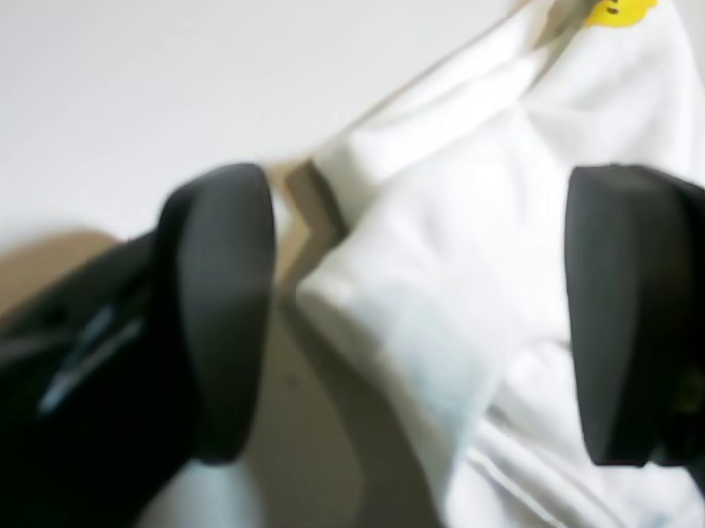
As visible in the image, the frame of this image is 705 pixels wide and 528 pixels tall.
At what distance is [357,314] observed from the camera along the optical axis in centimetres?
13.5

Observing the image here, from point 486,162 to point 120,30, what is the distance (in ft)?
0.30

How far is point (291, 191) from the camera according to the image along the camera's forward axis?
0.16m

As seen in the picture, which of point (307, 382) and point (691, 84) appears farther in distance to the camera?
point (691, 84)

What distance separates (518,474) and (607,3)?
192mm

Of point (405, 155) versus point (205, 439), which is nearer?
point (205, 439)

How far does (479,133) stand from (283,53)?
0.06 m

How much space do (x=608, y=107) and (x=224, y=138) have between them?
139 mm

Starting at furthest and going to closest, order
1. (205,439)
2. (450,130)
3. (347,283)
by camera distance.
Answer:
(450,130) > (347,283) > (205,439)

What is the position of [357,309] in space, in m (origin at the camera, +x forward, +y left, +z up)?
(0.135, -0.001, -0.008)

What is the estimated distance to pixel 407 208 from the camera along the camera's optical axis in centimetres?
15.0

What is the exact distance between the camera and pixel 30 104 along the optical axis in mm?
122

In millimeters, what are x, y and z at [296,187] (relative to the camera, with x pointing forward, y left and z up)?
(161, 12, 17)

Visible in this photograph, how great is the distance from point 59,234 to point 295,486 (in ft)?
0.21

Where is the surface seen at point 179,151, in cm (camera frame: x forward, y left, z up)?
(14.2, 3.3, 2.2)

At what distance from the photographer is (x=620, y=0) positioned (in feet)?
0.85

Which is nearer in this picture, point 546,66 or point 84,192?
point 84,192

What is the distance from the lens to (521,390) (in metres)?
0.15

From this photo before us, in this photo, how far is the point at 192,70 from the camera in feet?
0.49

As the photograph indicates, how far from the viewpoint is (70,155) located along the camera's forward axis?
0.13m

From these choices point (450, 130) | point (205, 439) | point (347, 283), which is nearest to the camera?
point (205, 439)

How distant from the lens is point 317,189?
0.17 m

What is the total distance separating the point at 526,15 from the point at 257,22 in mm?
135
